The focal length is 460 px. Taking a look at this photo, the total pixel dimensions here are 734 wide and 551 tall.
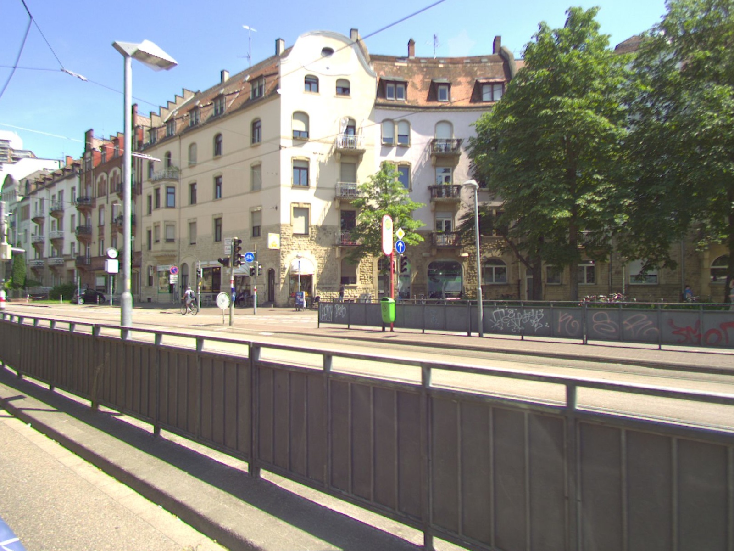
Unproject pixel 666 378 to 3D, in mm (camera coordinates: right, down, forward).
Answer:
(5123, 1711, 8265)

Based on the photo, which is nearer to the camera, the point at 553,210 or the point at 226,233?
the point at 553,210

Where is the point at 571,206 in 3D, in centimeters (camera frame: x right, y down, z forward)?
(834, -273, 1942)

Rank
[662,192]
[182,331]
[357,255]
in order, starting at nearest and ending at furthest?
[662,192], [182,331], [357,255]

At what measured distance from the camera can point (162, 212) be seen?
40.5 meters

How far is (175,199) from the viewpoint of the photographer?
40.8 metres

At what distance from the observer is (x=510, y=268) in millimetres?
35668

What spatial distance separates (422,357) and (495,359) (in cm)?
159

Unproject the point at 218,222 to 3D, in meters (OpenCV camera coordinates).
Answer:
(-12.31, -4.24, 37.06)

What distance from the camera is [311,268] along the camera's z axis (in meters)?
33.3

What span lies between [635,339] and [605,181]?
1130 centimetres

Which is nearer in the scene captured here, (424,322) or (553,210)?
(424,322)

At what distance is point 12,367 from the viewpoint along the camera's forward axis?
22.2 ft

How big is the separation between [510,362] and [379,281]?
25181 mm

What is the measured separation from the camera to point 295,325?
22.7 metres

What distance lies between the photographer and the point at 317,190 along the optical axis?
110 feet

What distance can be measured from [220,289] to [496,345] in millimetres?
28737

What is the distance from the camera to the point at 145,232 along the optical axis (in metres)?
44.5

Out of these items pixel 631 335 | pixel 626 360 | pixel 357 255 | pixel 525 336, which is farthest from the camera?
pixel 357 255

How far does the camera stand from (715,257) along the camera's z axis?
3265 centimetres

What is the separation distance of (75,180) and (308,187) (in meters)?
39.5

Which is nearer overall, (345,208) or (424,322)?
(424,322)

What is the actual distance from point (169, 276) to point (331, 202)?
18080 mm
